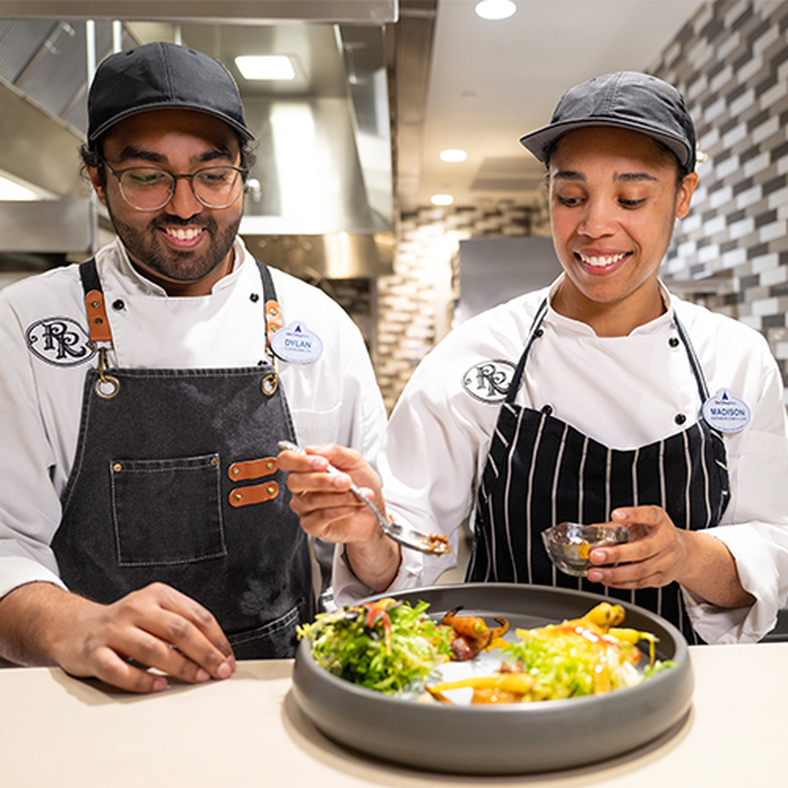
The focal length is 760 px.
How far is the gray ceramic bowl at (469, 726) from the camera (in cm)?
72.0
